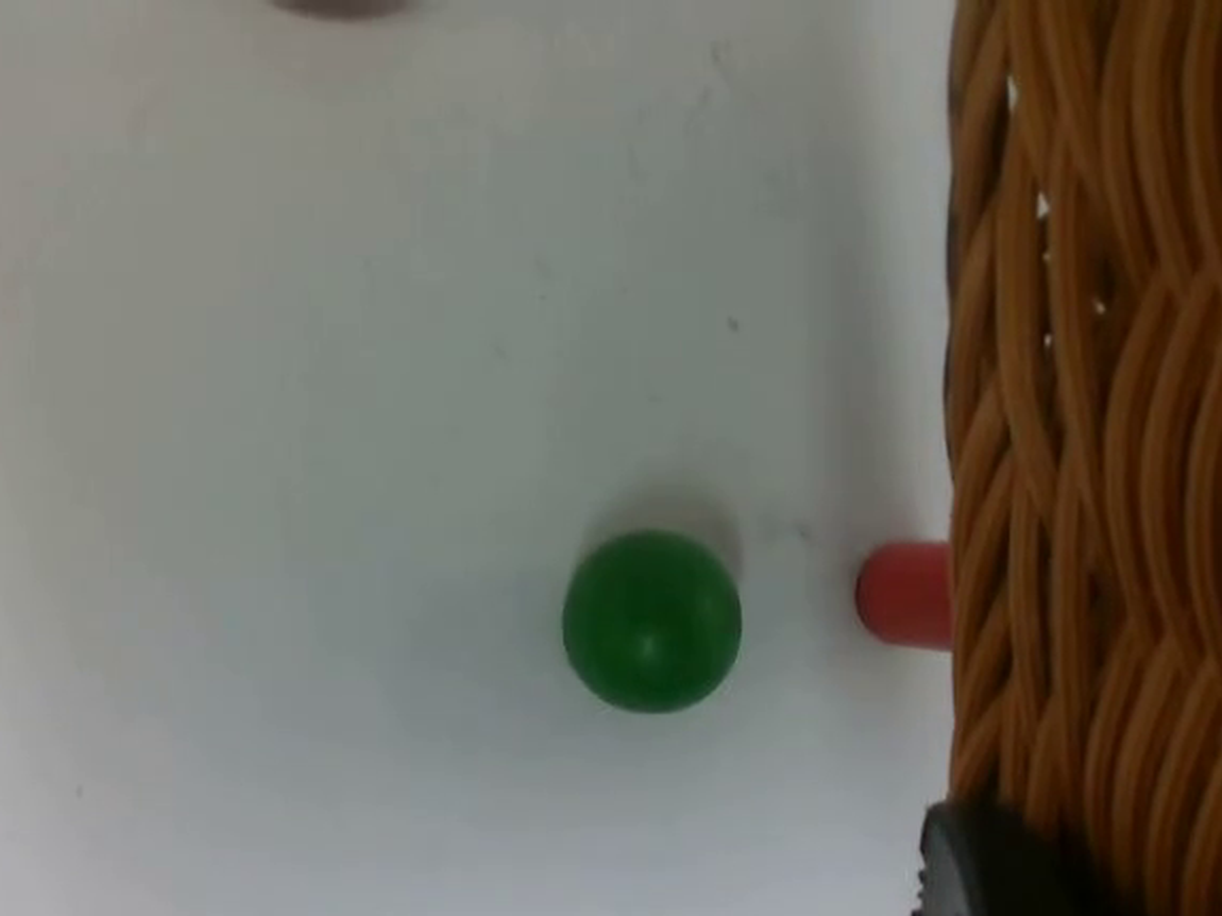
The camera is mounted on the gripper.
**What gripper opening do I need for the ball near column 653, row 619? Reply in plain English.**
Approximately 4.3 cm.

